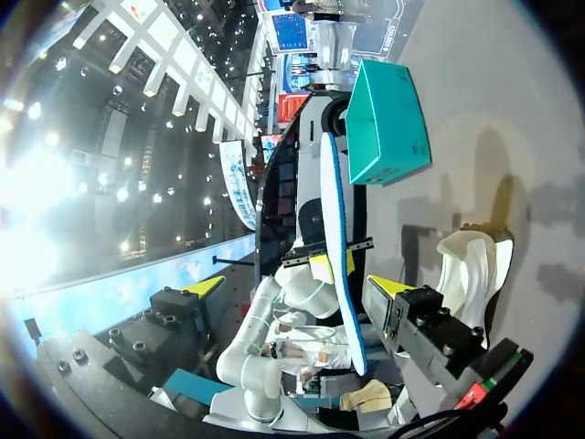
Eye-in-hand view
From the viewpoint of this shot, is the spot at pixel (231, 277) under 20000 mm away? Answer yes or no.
Yes.

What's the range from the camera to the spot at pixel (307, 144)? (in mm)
2715 mm.

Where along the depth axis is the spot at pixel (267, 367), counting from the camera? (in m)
0.407 m.

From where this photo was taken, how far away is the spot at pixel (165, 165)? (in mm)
4918 mm.

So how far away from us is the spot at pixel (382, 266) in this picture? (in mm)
714 mm.

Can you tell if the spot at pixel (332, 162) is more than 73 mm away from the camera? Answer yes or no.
Yes.

